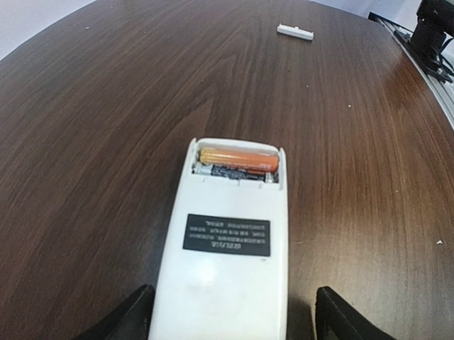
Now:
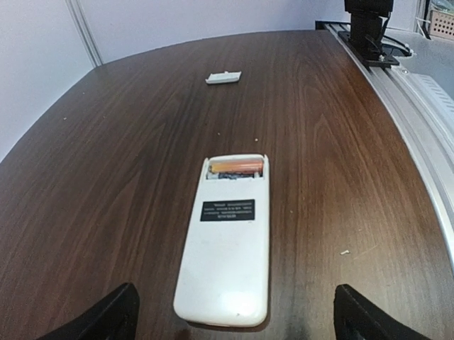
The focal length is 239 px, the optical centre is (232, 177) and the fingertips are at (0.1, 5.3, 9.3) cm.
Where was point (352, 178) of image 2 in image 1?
[436, 174]
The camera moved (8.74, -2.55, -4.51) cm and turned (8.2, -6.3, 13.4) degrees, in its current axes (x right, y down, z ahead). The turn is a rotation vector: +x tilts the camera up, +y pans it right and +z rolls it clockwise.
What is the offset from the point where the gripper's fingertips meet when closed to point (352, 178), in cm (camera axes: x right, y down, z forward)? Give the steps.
Match in image 1: (436, 174)
Lens distortion: too large to triangulate
Depth by eye ~ 18.1 cm
Right of the camera ~ 9.9 cm
Down from the camera ~ 0.1 cm
Offset = (right, down, depth) - fingertips = (9.9, 0.1, 18.1) - (0.1, 5.3, 9.3) = (9.8, -5.2, 8.8) cm
Between the fingers? no
